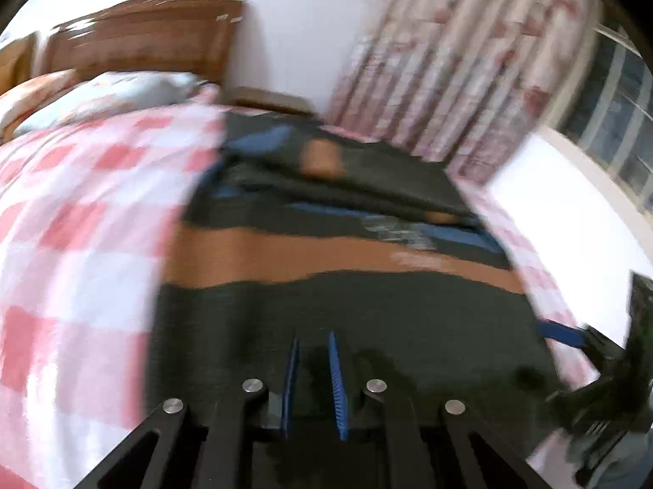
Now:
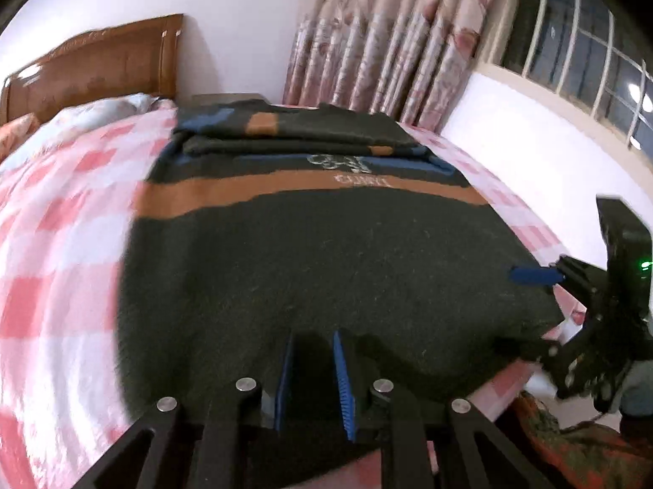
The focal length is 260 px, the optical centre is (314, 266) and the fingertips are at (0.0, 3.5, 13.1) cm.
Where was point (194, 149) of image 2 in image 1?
[240, 182]
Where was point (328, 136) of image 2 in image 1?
[390, 193]
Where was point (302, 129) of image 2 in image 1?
[364, 179]
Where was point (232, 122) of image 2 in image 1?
[287, 151]
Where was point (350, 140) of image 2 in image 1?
[411, 202]
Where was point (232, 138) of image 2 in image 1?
[284, 172]
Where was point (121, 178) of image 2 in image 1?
[148, 197]
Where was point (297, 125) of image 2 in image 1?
[359, 172]
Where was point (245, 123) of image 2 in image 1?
[300, 155]
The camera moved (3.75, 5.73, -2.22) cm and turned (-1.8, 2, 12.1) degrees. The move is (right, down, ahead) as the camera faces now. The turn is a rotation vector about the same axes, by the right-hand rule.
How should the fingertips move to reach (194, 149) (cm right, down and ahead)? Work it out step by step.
Match in image 1: (240, 182)
Lens distortion: too large to triangulate
Depth by eye ≈ 22.9 cm
Right of the camera ≈ -12.5 cm
Down from the camera ≈ -12.1 cm
From the fingertips = (right, down, depth) - fingertips = (-12.5, -12.1, 22.9) - (0.0, 3.5, 13.1) = (-12.5, -15.6, 9.8) cm
Is that point where the fingertips would close? no
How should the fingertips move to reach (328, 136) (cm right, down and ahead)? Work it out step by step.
Match in image 1: (390, 193)
Lens distortion: too large to triangulate
Depth by eye ≈ 29.3 cm
Right of the camera ≈ 1.8 cm
Down from the camera ≈ -16.0 cm
From the fingertips = (right, down, depth) - fingertips = (1.8, -16.0, 29.3) - (0.0, 3.5, 13.1) = (1.8, -19.5, 16.2) cm
Is that point where the fingertips would close? no
